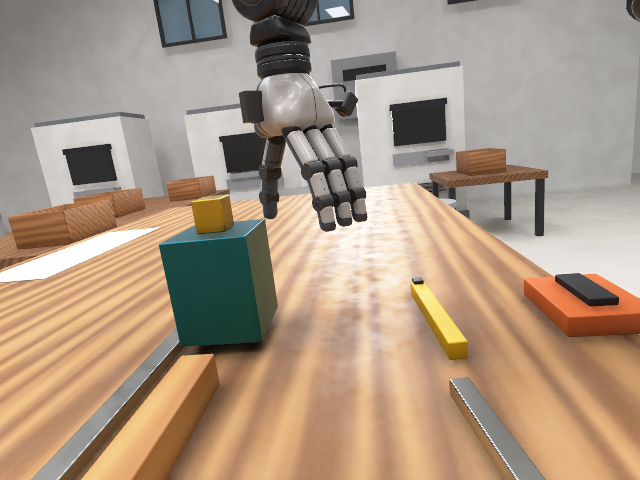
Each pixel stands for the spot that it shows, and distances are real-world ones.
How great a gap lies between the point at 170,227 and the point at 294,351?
1112mm

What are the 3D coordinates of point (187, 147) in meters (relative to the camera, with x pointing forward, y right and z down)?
(6.076, -2.040, -1.424)

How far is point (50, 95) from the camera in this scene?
6060 mm

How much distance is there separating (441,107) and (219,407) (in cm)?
468.5

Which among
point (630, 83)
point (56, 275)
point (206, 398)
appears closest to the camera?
point (206, 398)

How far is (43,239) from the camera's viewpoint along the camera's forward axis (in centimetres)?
207.8

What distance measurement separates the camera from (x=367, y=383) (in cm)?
37.8

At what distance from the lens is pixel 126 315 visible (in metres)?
0.62

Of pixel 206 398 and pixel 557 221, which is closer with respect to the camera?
pixel 206 398

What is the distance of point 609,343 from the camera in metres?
0.40

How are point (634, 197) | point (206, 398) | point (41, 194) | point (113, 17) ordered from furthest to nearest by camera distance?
point (41, 194) > point (113, 17) > point (634, 197) > point (206, 398)

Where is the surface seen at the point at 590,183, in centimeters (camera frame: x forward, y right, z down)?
(571.1, 391.4, -81.7)

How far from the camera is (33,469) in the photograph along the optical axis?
1.040ft

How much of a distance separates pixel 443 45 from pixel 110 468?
618.1cm

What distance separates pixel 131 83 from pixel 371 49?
3.58 m

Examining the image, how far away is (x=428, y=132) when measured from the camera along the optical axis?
14.986 feet

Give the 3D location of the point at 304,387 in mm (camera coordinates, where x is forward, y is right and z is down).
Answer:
(383, -15, 143)

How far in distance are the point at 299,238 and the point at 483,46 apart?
5.61m

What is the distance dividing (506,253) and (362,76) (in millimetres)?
4295

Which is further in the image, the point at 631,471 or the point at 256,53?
the point at 256,53

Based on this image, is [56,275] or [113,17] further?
[113,17]

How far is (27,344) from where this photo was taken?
559 mm

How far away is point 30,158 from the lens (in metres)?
6.33
